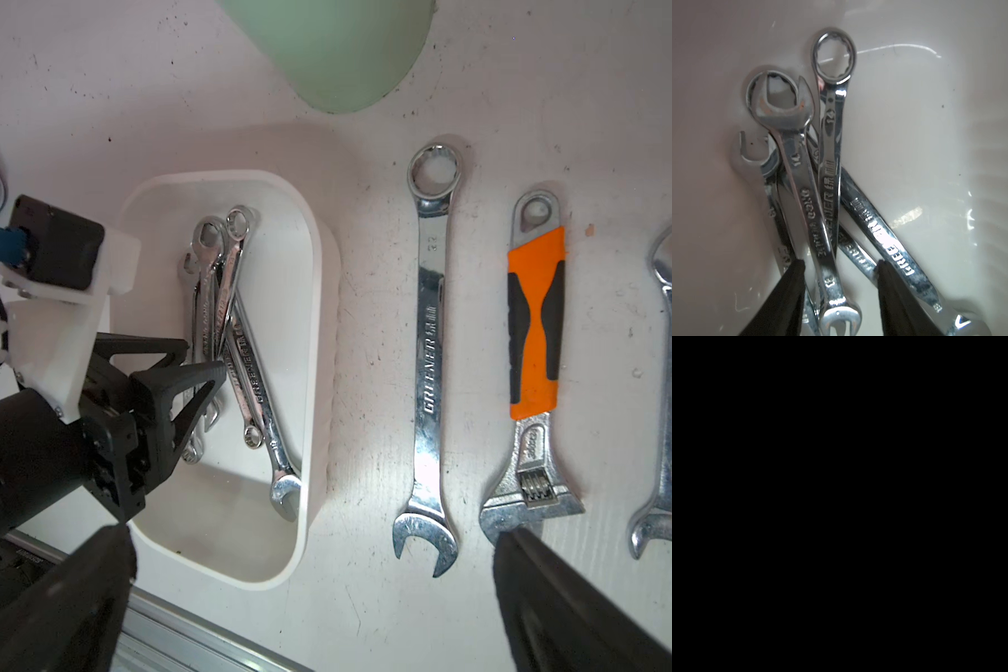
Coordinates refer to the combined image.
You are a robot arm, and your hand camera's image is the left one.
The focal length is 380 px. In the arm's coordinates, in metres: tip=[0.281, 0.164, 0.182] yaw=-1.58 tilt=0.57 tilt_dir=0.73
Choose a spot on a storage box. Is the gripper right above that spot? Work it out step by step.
Storage box: pixel (315, 349)
Spot straight below the gripper: (425, 405)
Gap right in the picture ≈ -0.054 m
Gap up in the picture ≈ 0.037 m
Picture right, in the arm's axes = (cos(yaw), sin(yaw)) = (cos(-1.58), sin(-1.58)) = (-0.009, -1.000)
Picture up, in the arm's axes = (-sin(yaw), cos(yaw)) = (1.000, -0.009)
Move = gap right × picture right + gap up × picture up = -0.054 × (-0.009, -1.000) + 0.037 × (1.000, -0.009) = (0.037, 0.054) m
New position = tip + move = (0.281, 0.164) + (0.037, 0.054) = (0.318, 0.218) m
Length of the move = √(0.037² + 0.054²) = 0.065 m
Lined up (within 0.02 m)? 0.065 ≥ 0.02, so no
